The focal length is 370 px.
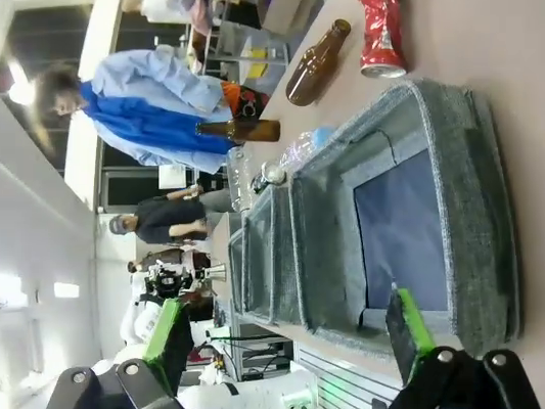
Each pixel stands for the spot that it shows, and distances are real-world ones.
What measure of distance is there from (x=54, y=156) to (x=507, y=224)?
16.356 ft

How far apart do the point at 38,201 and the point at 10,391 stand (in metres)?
2.094

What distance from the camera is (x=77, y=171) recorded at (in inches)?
182.58

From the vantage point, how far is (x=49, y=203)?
3.888 meters

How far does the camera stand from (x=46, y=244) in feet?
12.040

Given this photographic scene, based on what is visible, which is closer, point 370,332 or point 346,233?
point 370,332

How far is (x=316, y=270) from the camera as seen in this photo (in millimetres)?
492

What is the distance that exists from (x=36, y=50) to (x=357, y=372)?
15.528 feet

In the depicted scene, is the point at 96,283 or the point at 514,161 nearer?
the point at 514,161

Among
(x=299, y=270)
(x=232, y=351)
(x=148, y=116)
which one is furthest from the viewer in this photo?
(x=232, y=351)

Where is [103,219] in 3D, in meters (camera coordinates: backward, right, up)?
(-5.116, -2.494, -0.220)

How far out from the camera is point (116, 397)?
8.6cm

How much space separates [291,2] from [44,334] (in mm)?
3831

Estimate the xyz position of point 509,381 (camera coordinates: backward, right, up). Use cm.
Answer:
(-7.5, 6.2, -4.6)

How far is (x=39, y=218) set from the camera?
355.6cm

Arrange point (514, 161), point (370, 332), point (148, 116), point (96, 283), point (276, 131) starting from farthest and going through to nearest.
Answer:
point (96, 283) > point (148, 116) > point (276, 131) > point (370, 332) > point (514, 161)

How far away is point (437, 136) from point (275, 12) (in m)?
2.459

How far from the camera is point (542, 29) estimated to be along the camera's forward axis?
0.204 meters

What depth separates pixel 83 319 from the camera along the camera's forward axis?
14.567 feet

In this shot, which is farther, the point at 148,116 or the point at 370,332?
the point at 148,116

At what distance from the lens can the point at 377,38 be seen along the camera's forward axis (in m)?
0.371

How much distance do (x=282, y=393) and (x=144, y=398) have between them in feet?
3.430

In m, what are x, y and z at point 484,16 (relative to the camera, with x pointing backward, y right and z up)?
(-0.263, 0.187, 0.167)
